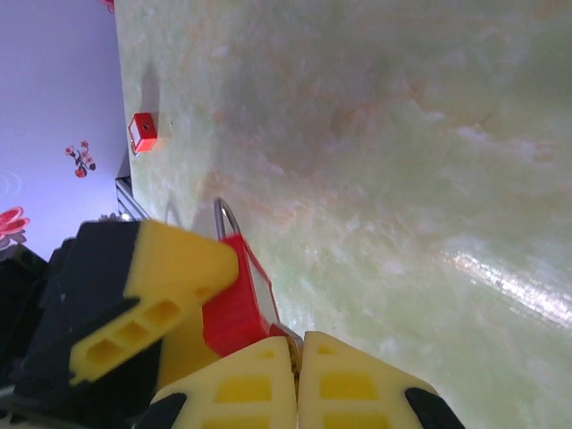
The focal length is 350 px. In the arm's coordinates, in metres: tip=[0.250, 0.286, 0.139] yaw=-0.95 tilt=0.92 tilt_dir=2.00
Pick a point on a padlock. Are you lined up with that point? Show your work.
Padlock: at (141, 127)
Where the gripper would land if it went straight down: (496, 242)
Gap right in the picture ≈ -0.434 m
Gap up in the picture ≈ 0.052 m
Picture right, in the arm's axes = (cos(yaw), sin(yaw)) = (cos(-0.95), sin(-0.95)) = (0.582, -0.813)
Picture up, in the arm's axes = (-sin(yaw), cos(yaw)) = (0.813, 0.582)
Move = gap right · picture right + gap up · picture up = -0.434 · (0.582, -0.813) + 0.052 · (0.813, 0.582) = (-0.210, 0.383) m
Goal = tip + move = (0.250, 0.286) + (-0.210, 0.383) = (0.040, 0.669) m
Distance to move = √((-0.210)² + 0.383²) = 0.437 m
Lined up (within 0.02 m)? 0.437 ≥ 0.02, so no
